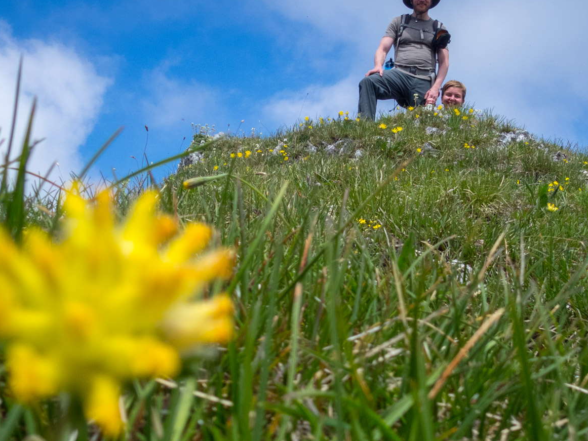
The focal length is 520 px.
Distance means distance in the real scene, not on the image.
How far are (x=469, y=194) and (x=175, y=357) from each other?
4272mm

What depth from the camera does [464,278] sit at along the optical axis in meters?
2.20

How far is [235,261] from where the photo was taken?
5.35 ft

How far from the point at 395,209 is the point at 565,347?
6.15ft

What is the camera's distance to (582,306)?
2.60 m

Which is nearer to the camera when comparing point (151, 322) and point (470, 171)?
point (151, 322)

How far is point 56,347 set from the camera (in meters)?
0.44

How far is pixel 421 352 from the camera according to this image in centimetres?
110

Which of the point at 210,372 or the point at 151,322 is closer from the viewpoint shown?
the point at 151,322

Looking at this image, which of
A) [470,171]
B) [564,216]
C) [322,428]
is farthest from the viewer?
[470,171]

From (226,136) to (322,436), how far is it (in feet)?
34.8

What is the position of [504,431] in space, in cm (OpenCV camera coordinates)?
(50, 50, 117)

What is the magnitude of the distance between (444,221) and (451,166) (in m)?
3.31

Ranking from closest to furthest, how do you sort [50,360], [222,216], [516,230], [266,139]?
1. [50,360]
2. [222,216]
3. [516,230]
4. [266,139]

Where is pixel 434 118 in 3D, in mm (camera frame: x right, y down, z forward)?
(2644, -1915, 9636)

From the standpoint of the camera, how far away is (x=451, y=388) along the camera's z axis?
1.21 meters

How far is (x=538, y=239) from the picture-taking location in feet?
11.3

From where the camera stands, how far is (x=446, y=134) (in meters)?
8.16

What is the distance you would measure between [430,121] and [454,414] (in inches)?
351

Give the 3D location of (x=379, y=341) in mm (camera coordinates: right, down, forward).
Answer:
(220, 308, 1297)

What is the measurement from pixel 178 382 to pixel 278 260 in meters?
0.32

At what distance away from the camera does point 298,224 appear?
219 centimetres

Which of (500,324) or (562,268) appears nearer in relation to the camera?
(500,324)
